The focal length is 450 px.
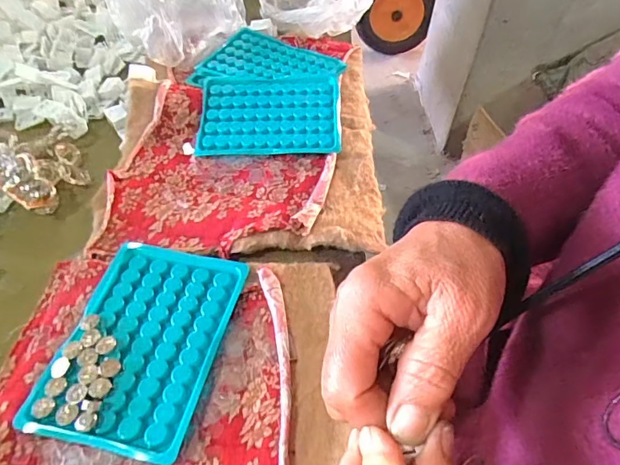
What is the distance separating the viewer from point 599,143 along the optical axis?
27.2 cm

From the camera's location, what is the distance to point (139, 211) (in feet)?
1.17

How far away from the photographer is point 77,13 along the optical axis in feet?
1.87

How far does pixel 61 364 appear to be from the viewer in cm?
26.7

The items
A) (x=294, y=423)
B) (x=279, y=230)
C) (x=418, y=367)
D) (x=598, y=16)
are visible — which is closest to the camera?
(x=418, y=367)

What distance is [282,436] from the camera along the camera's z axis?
246 millimetres

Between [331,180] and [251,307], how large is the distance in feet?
0.44

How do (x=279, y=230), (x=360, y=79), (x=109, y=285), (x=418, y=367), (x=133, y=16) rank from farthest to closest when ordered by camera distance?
(x=360, y=79)
(x=133, y=16)
(x=279, y=230)
(x=109, y=285)
(x=418, y=367)

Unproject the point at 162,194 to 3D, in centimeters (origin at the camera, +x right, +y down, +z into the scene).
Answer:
(-12.1, -3.1, 37.0)

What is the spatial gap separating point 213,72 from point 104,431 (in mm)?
337

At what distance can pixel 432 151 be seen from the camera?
1488 millimetres

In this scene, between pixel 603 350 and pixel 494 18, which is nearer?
pixel 603 350

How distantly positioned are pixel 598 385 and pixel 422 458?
0.327ft

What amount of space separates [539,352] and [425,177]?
4.031 ft

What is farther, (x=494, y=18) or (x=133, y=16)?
(x=494, y=18)

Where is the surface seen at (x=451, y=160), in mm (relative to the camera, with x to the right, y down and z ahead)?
(475, -242, 1497)

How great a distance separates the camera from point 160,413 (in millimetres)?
254

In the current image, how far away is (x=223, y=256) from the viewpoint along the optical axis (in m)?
0.33

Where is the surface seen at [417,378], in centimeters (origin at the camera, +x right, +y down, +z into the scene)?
(4.6, 6.2, 19.0)

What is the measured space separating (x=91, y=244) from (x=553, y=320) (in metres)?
0.31

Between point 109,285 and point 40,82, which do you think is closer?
point 109,285

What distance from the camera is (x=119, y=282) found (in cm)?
30.9

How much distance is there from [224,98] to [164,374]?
265 millimetres
